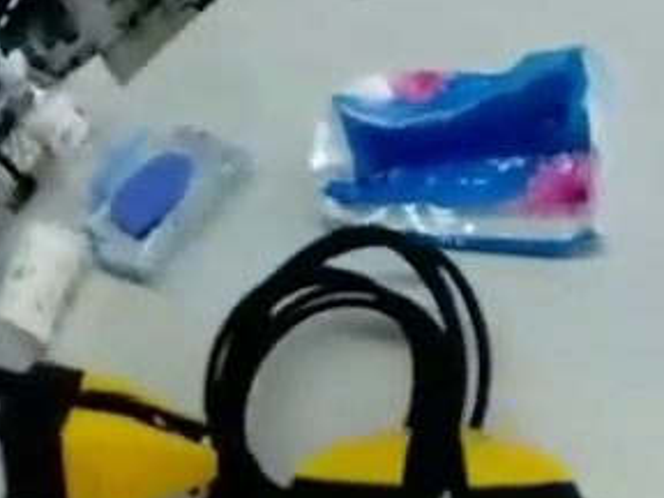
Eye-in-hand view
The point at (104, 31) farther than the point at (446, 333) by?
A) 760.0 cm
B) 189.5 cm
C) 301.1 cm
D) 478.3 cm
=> D
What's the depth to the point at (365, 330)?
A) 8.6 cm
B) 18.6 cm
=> B
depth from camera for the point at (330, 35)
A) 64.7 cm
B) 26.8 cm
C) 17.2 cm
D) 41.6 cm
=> D
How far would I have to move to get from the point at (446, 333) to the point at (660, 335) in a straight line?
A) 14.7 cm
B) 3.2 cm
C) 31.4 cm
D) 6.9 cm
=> D
